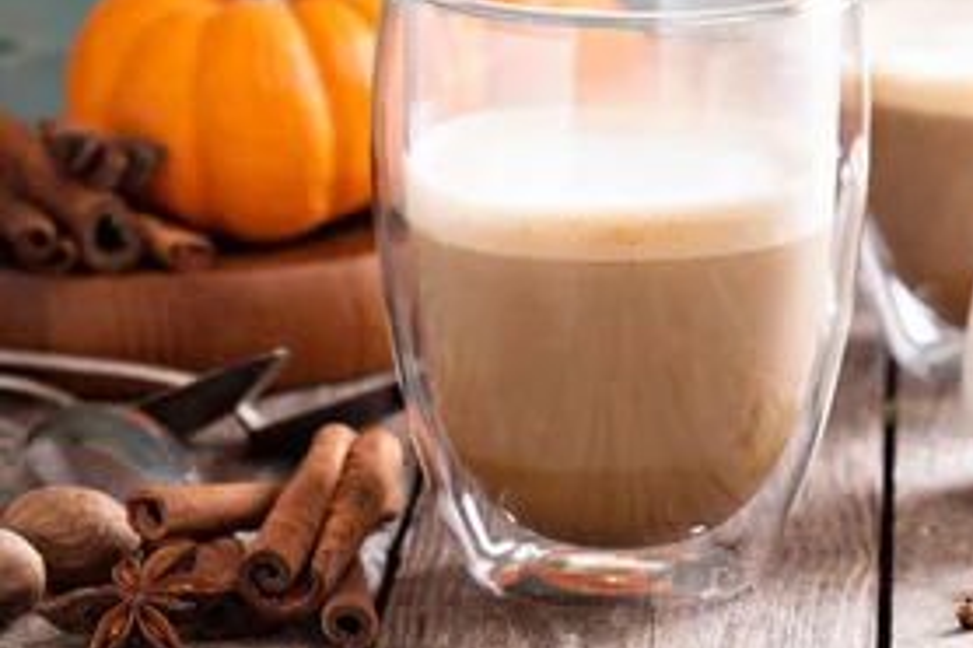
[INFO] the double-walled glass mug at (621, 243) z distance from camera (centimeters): 76.7
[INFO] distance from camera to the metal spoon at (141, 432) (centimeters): 85.1
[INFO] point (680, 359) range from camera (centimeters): 77.4
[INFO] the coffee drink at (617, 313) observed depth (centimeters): 76.9
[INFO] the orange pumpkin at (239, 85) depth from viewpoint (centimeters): 93.8
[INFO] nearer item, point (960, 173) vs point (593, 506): point (593, 506)
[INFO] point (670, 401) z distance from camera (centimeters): 77.4
